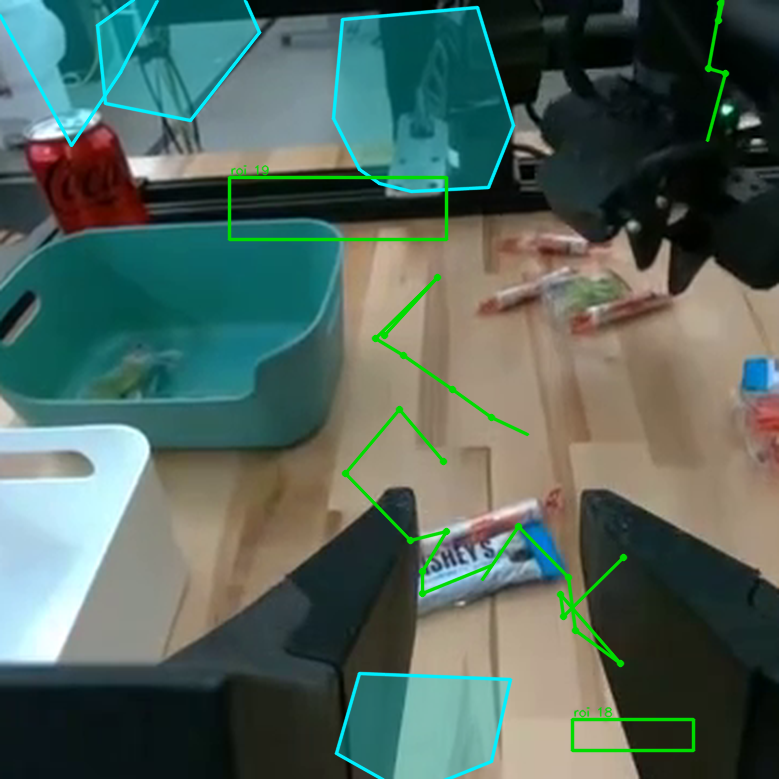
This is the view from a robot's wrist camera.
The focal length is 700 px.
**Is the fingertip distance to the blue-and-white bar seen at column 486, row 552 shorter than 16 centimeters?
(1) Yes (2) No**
(2) No

